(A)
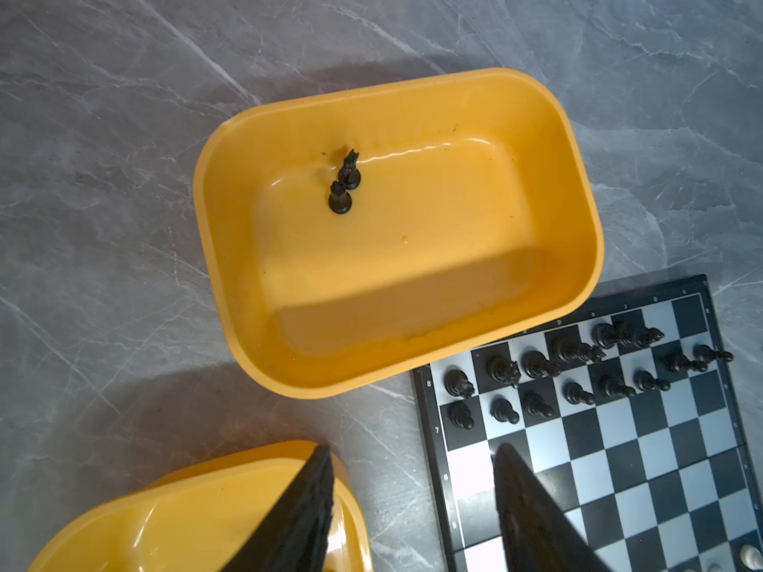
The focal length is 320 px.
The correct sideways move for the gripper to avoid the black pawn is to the left.
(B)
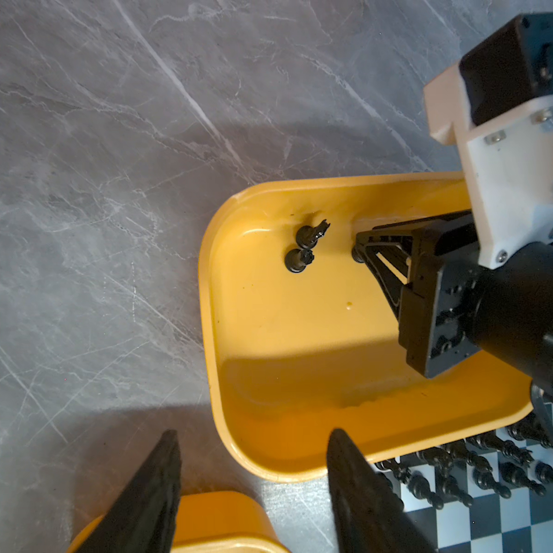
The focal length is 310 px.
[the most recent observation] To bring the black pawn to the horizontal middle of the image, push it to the left.
